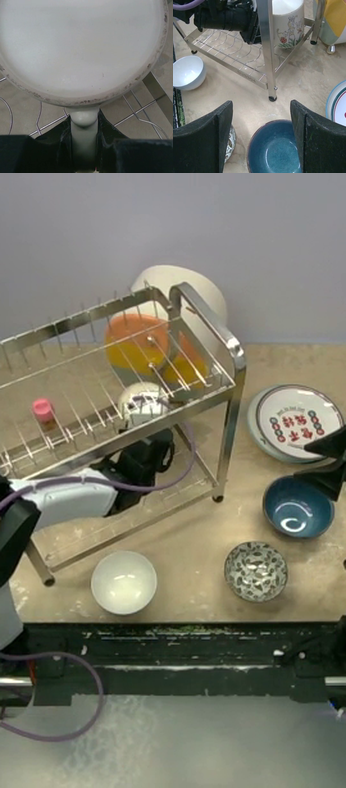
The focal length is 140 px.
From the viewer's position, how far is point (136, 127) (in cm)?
21.4

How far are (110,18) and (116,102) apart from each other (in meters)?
0.17

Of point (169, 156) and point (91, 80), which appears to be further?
point (91, 80)

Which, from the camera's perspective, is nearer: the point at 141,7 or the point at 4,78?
the point at 141,7

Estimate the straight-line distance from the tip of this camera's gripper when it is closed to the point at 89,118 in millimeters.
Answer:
69

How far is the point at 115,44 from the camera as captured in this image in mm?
75

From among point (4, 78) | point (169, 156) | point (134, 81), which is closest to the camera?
point (169, 156)

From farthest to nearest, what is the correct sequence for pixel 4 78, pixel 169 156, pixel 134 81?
pixel 4 78 > pixel 134 81 > pixel 169 156

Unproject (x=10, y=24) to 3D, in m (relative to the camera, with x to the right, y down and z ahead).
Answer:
(-0.042, -0.034, 0.080)

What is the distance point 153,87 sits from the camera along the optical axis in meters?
0.23

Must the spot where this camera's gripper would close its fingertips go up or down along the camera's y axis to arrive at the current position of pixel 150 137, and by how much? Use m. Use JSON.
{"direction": "down", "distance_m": 0.053}

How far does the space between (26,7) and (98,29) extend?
42mm

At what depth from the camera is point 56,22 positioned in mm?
78

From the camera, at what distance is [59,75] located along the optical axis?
0.07 m

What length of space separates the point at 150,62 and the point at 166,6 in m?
0.03

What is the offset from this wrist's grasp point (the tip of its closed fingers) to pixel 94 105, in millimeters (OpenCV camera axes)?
(2, -17, -76)

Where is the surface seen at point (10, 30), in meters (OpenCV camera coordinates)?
(-0.042, -0.031, 0.080)

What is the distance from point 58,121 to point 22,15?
17.0cm

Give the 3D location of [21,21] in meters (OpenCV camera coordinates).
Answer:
(-0.036, -0.036, 0.080)

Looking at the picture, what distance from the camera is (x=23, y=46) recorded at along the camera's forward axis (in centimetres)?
7.8

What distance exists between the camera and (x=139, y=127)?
0.701 feet

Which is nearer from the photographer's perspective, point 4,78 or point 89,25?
point 89,25

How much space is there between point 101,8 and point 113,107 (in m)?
0.17

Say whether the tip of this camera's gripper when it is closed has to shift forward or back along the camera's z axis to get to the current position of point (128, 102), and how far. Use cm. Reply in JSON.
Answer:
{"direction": "forward", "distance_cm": 7.6}

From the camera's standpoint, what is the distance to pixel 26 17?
0.263 ft

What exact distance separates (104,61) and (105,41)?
11 millimetres

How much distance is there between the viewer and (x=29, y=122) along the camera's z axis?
0.734 feet
